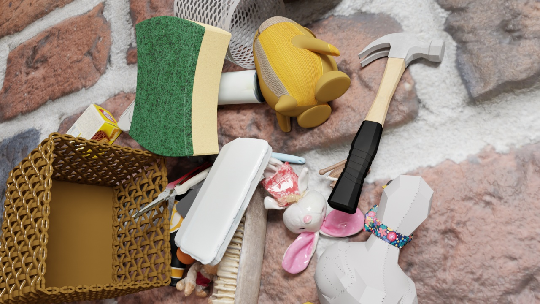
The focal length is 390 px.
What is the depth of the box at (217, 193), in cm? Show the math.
Edge pixels: (254, 138), (193, 258)
Real size across the view ≈ 22.3 cm
Apparent size = √((254 - 193)² + (258 - 138)²) = 135 px
Distance from the camera = focal length × real size / apparent size = 390 × 22.3 / 135 = 64.4 cm
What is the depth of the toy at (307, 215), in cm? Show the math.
Edge pixels: (273, 157), (328, 236)
Real size across the view ≈ 16.0 cm
Apparent size = √((328 - 273)² + (236 - 157)²) = 96 px
Distance from the camera = focal length × real size / apparent size = 390 × 16.0 / 96 = 65.0 cm
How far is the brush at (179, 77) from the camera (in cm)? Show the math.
Edge pixels: (179, 17), (179, 156)
Real size across the view ≈ 26.4 cm
Apparent size = 156 - 17 = 139 px
Distance from the camera = focal length × real size / apparent size = 390 × 26.4 / 139 = 74.1 cm
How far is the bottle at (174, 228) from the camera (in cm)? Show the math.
Edge pixels: (181, 194), (175, 286)
Real size across the view ≈ 17.7 cm
Apparent size = √((181 - 175)² + (286 - 194)²) = 92 px
Distance from the camera = focal length × real size / apparent size = 390 × 17.7 / 92 = 75.0 cm
